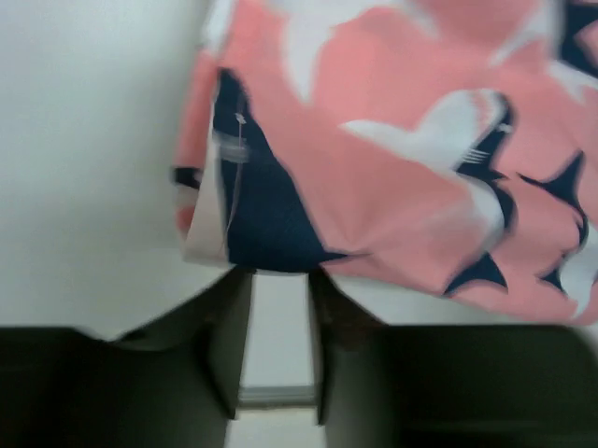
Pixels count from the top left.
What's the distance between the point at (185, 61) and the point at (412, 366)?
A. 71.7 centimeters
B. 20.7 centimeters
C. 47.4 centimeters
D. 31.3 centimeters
D.
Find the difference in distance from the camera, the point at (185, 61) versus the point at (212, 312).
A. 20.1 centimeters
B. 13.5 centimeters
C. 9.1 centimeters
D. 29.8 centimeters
A.
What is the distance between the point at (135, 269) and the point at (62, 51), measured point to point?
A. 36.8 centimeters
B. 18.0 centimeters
B.
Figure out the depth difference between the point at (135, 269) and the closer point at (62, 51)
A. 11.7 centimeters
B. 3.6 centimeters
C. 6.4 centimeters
C.
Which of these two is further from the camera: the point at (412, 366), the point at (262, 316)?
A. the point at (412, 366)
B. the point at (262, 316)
B.
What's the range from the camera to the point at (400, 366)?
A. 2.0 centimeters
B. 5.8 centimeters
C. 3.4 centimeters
C.
